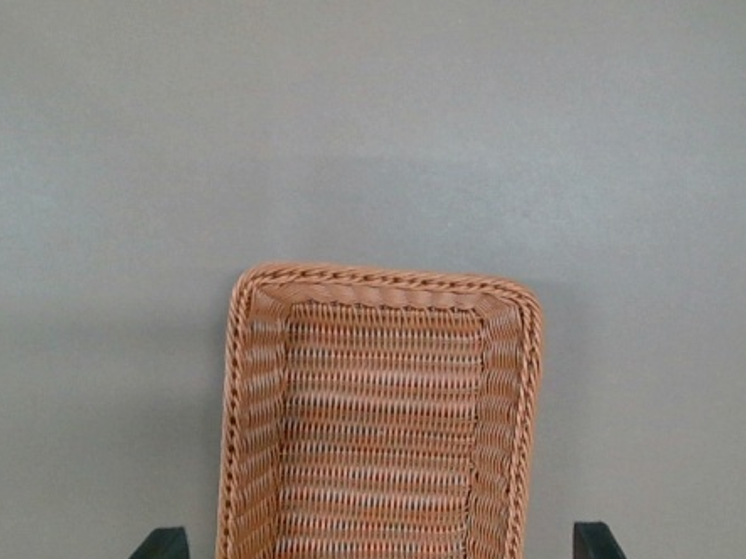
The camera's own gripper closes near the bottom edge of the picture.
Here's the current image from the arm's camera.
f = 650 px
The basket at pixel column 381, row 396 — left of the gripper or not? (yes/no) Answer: Yes.
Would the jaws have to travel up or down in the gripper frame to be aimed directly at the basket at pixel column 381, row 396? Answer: down
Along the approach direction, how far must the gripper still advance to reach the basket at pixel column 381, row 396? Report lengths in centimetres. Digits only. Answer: 39.9
